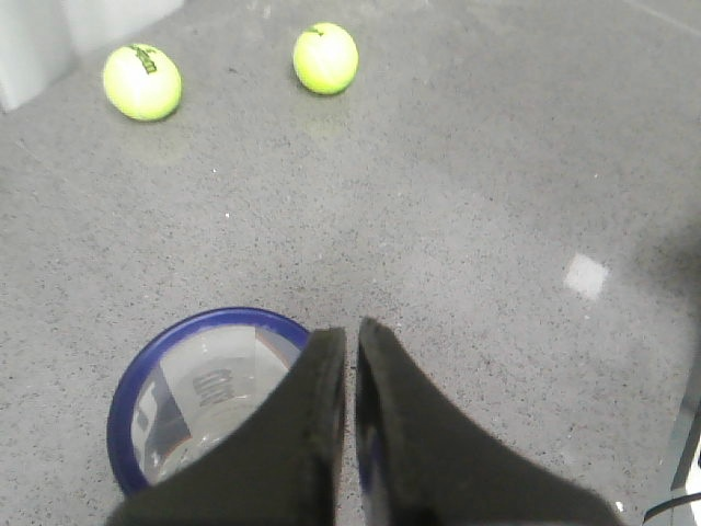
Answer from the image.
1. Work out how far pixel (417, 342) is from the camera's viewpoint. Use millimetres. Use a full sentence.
Along the camera's viewing axis, pixel (417, 342) is 432 millimetres out.
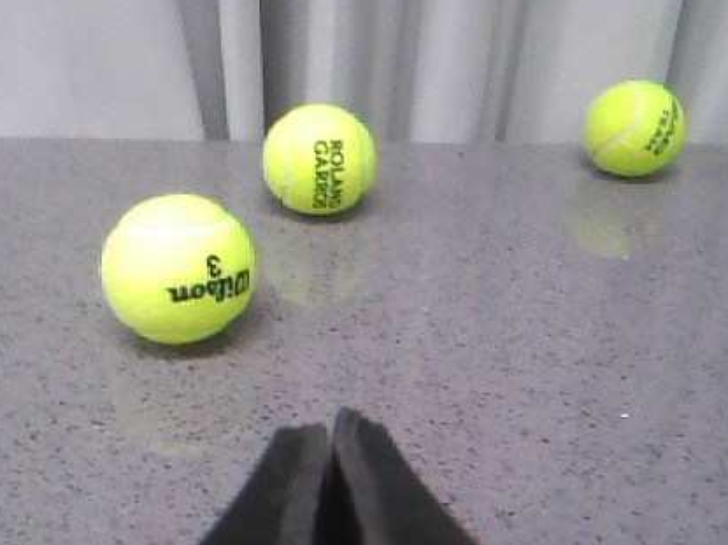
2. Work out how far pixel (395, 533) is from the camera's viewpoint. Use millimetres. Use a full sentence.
Along the camera's viewing axis, pixel (395, 533) is 86 millimetres out.
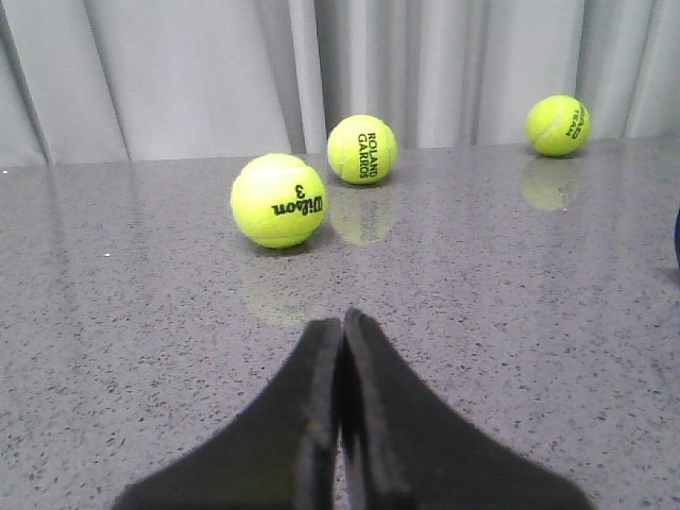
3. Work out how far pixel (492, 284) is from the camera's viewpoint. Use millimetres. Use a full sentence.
Along the camera's viewing axis, pixel (492, 284) is 321 millimetres out.
